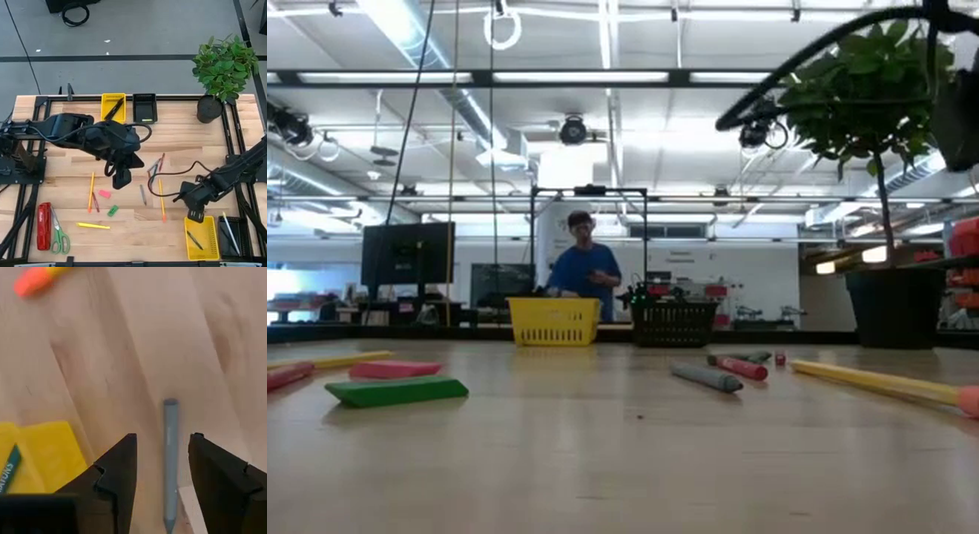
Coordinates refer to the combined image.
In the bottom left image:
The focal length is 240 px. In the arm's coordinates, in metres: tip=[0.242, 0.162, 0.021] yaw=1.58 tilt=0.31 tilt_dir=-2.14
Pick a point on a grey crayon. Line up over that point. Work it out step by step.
Grey crayon: at (170, 455)
Where the gripper would land: (175, 423)
Offset right in the picture ≈ -0.002 m
Offset up in the picture ≈ -0.021 m
Picture right, in the arm's axes = (cos(yaw), sin(yaw)) = (cos(1.58), sin(1.58)) = (-0.009, 1.000)
Picture up, in the arm's axes = (-sin(yaw), cos(yaw)) = (-1.000, -0.009)
Move = offset right × picture right + offset up × picture up = -0.002 × (-0.009, 1.000) + (-0.021) × (-1.000, -0.009) = (0.021, -0.002) m
Target = tip + move = (0.242, 0.162) + (0.021, -0.002) = (0.263, 0.160) m
Distance to move = √(0.021² + (-0.002)²) = 0.021 m
Lined up before the move (within 0.02 m)? 0.021 ≥ 0.02, so no
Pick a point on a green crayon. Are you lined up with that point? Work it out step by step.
Green crayon: at (4, 478)
Where the gripper would land: (175, 423)
Offset right in the picture ≈ -0.120 m
Offset up in the picture ≈ -0.049 m
Picture right, in the arm's axes = (cos(yaw), sin(yaw)) = (cos(1.58), sin(1.58)) = (-0.009, 1.000)
Picture up, in the arm's axes = (-sin(yaw), cos(yaw)) = (-1.000, -0.009)
Move = offset right × picture right + offset up × picture up = -0.120 × (-0.009, 1.000) + (-0.049) × (-1.000, -0.009) = (0.050, -0.120) m
Target = tip + move = (0.242, 0.162) + (0.050, -0.120) = (0.292, 0.042) m
Distance to move = √(0.050² + (-0.120)²) = 0.130 m
Lined up (within 0.02 m)? 0.130 ≥ 0.02, so no
